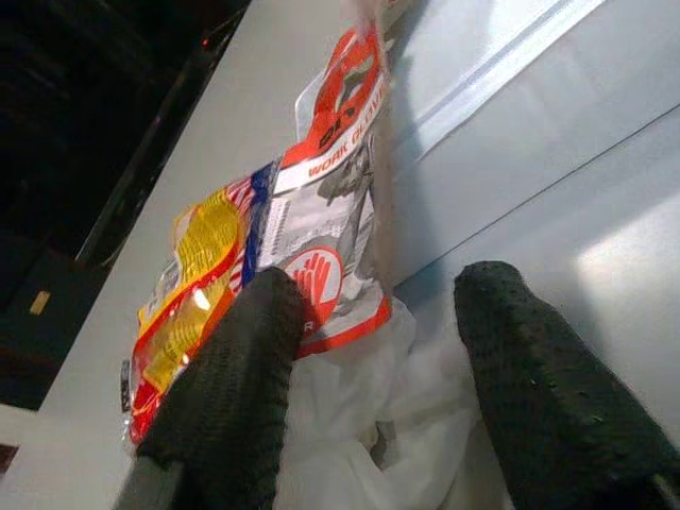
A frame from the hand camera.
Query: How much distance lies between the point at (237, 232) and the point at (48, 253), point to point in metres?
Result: 0.911m
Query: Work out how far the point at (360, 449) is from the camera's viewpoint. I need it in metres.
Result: 0.093m
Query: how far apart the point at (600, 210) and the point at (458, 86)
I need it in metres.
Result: 0.048m
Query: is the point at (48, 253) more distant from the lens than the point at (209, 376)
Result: yes
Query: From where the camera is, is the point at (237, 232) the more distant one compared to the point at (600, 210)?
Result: yes
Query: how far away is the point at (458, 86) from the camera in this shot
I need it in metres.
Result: 0.113m
